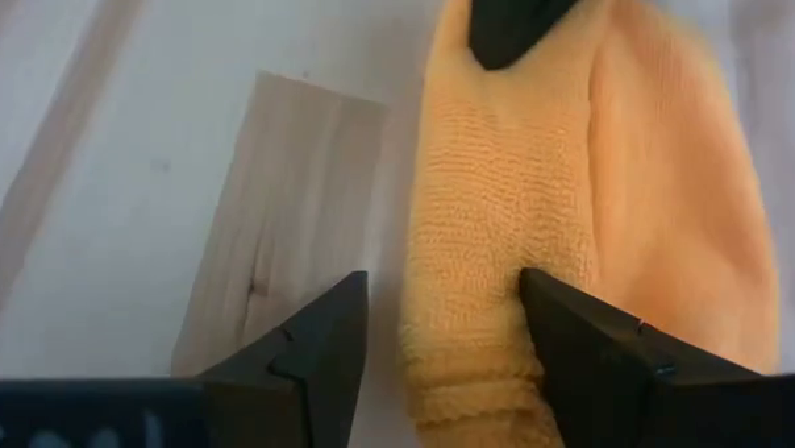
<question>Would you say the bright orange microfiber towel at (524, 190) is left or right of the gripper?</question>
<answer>right</answer>
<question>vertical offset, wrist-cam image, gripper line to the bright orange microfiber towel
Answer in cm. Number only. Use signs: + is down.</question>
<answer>-2</answer>
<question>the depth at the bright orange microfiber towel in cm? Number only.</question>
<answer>11</answer>
